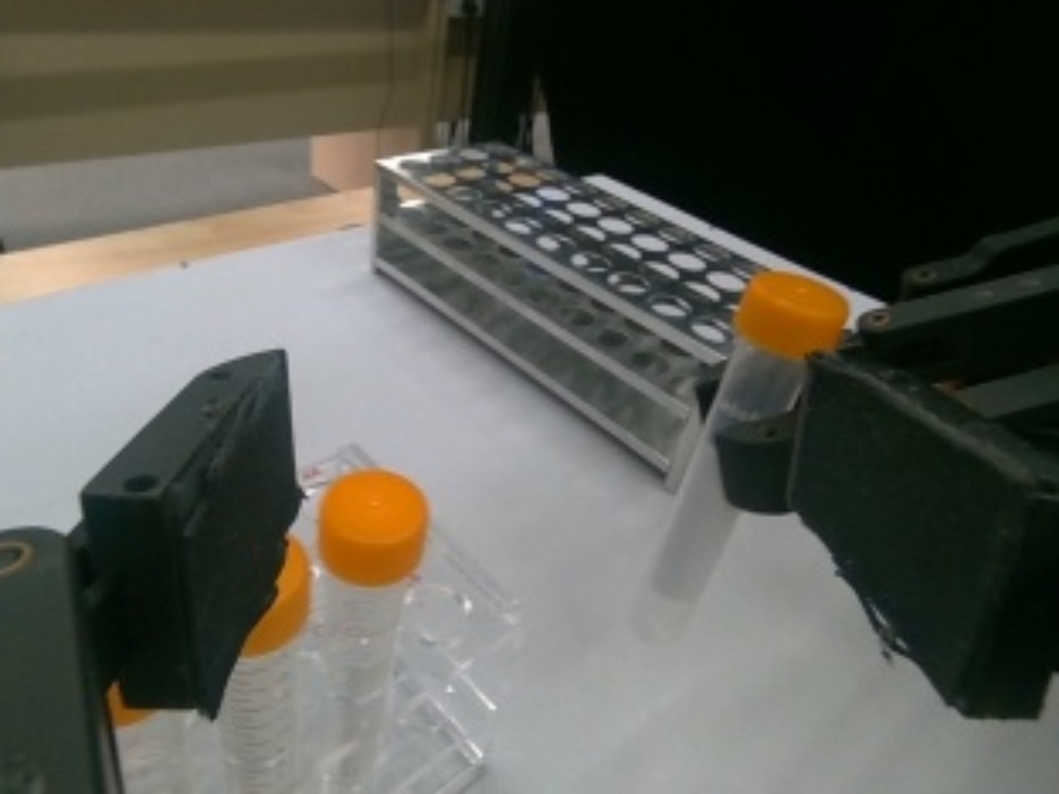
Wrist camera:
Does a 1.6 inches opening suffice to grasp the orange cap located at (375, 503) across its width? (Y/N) Y
